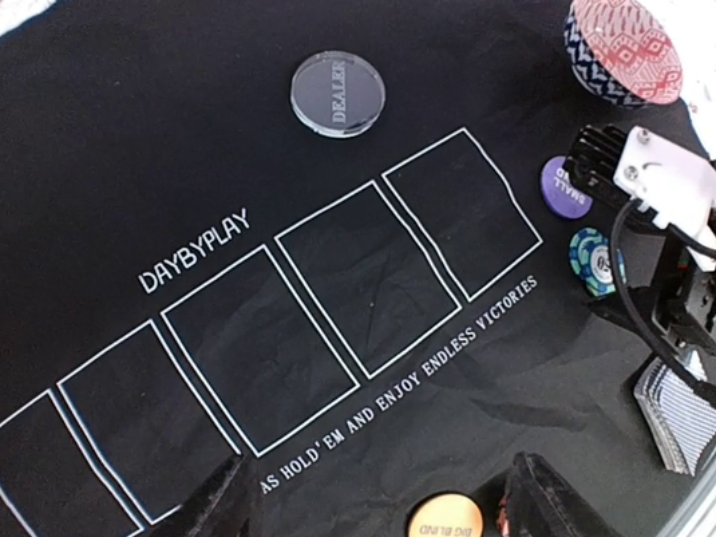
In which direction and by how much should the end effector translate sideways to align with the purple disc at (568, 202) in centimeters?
Looks like 13 cm right.

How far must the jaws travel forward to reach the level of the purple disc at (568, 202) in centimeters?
23 cm or so.

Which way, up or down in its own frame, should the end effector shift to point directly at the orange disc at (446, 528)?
In gripper coordinates, pointing straight at the orange disc at (446, 528) requires the gripper to move down.

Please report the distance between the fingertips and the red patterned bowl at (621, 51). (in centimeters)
It's 40 cm.

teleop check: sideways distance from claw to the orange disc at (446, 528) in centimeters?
Roughly 4 cm right for the orange disc at (446, 528).

